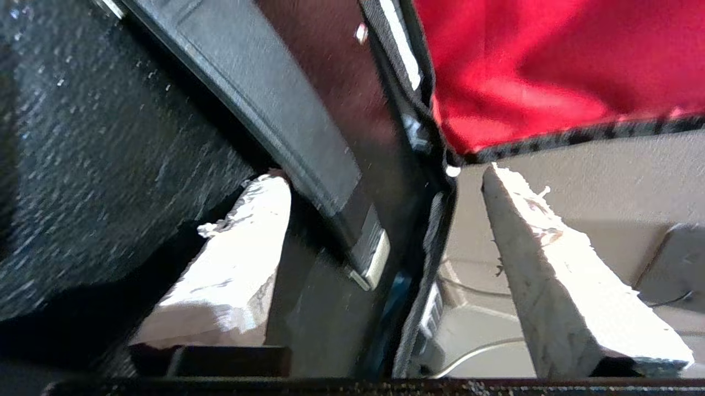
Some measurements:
Operator: Compute the depth of point (565, 109) in camera coordinates.
Robot: around 21.3cm
Operator: Is point (550, 26) less than 7cm away from where the picture was taken?
Robot: no
Operator: I'd like the distance from the camera to point (415, 237).
Robot: around 24.6cm
